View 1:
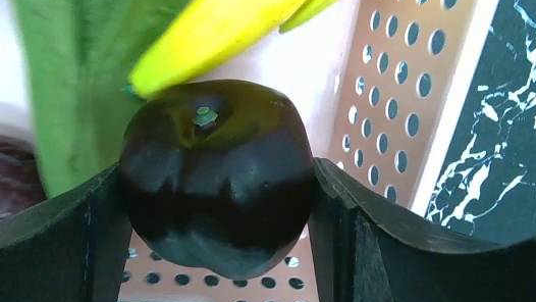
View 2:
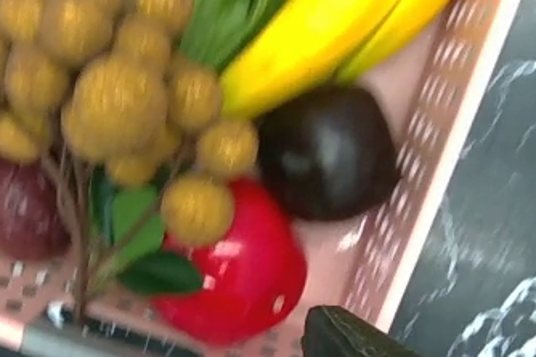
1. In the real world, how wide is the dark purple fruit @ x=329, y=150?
5.4 centimeters
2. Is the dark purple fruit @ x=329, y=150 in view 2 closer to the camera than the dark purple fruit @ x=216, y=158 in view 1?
no
